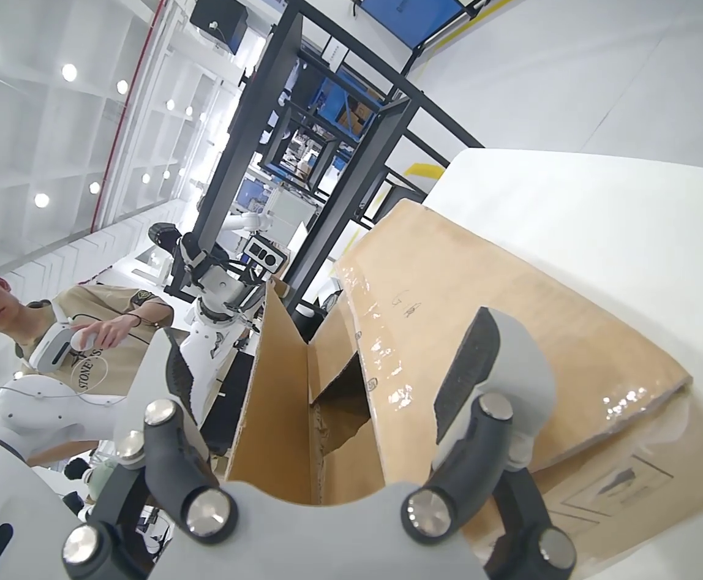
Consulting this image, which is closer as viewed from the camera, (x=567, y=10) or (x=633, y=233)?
(x=633, y=233)

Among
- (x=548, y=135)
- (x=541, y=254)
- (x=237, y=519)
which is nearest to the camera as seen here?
(x=237, y=519)

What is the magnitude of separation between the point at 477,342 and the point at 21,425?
663 mm

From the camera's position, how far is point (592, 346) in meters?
0.12

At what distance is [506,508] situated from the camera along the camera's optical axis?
75mm

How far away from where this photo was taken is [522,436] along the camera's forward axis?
0.08 meters

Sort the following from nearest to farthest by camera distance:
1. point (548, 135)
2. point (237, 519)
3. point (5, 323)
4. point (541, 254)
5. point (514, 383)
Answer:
point (237, 519) → point (514, 383) → point (541, 254) → point (5, 323) → point (548, 135)

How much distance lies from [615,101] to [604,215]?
50.67 inches

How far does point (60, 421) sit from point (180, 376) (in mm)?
598

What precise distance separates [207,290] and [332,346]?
202 mm

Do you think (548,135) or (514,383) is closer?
(514,383)

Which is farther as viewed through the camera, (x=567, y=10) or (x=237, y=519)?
(x=567, y=10)

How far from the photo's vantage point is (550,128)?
136.5cm

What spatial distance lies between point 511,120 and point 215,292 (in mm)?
1856

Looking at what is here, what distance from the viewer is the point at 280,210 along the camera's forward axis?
3150mm

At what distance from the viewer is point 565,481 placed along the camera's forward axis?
106 millimetres

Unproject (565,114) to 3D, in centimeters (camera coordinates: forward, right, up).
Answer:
(131.8, 94.5, 77.4)

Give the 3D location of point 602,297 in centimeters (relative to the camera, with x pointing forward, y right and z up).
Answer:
(27.3, 22.6, -0.8)

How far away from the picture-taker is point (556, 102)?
4.596ft

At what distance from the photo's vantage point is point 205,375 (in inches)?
21.78

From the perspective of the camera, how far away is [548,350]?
5.12 inches

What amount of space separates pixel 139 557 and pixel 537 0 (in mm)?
3107

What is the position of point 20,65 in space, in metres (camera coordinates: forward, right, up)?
(2.126, -2.872, 1.982)
